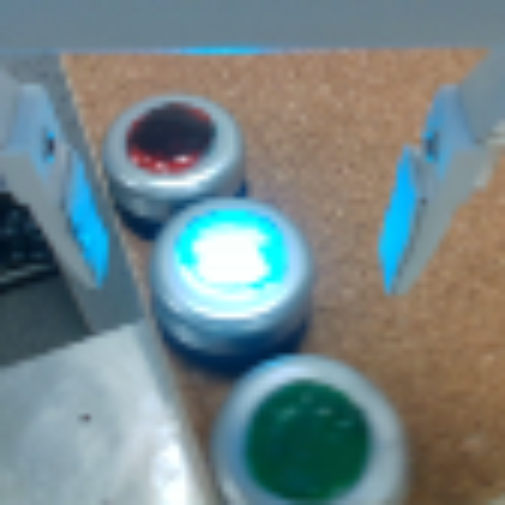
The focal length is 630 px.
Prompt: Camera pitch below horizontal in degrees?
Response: 54 deg.

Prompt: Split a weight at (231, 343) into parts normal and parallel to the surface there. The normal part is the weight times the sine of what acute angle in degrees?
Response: 12 deg.

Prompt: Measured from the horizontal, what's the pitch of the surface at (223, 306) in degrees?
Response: 24 deg.

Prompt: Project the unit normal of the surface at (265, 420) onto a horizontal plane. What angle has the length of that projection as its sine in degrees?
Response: 10 deg.

